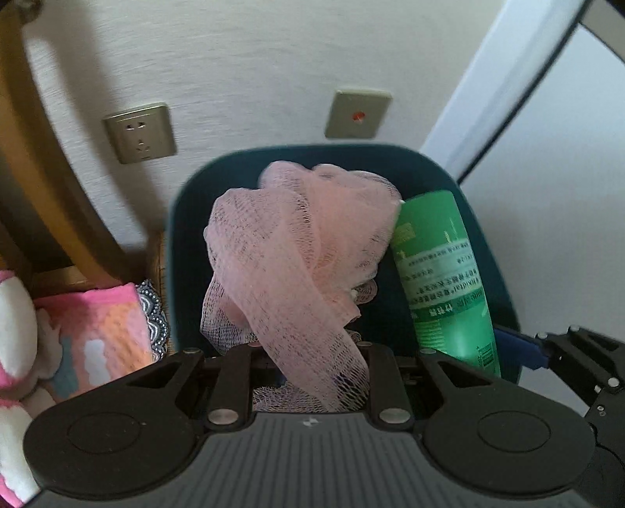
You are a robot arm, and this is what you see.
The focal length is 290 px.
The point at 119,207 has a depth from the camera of 374 mm.
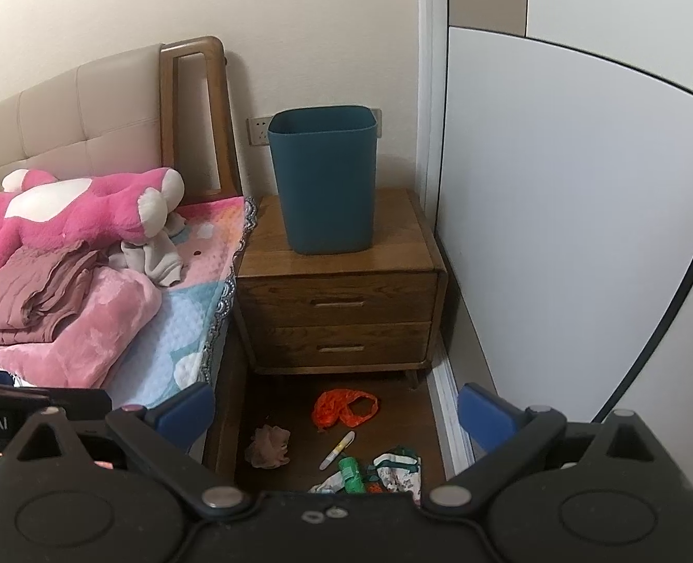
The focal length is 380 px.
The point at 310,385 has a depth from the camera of 1118 mm.
